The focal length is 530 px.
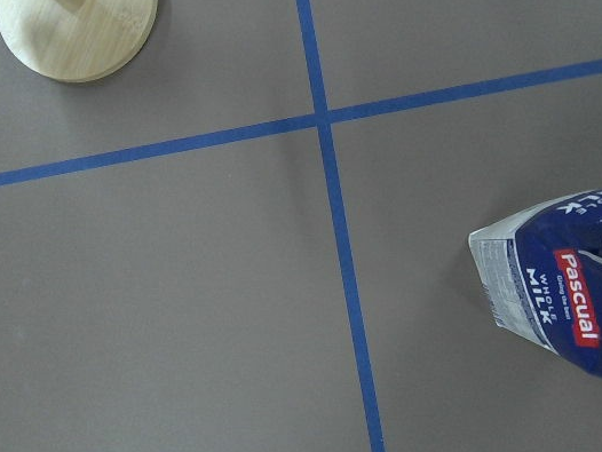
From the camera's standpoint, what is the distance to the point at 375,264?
1.283 feet

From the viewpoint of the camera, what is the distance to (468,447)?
379 millimetres

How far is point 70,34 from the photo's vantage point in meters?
0.41

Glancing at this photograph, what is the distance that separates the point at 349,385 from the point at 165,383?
0.14 m

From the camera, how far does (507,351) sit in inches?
14.96

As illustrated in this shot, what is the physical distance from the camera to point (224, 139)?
406 mm

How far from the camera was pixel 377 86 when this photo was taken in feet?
1.30

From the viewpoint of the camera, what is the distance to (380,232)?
1.286 ft

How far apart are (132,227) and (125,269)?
3.3cm

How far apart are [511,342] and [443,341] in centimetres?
4.8

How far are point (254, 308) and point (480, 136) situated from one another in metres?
0.21

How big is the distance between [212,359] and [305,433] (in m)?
0.09

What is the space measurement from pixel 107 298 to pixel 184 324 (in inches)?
2.52

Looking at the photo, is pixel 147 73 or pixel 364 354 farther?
pixel 147 73

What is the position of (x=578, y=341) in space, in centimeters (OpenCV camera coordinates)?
(12.8, 5.3, 24.3)

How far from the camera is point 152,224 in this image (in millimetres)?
407

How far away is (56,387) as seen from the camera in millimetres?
408

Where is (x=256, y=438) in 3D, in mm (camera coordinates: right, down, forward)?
(-33, 159, 392)

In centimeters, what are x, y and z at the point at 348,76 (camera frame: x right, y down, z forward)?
(3.5, -11.1, 40.0)
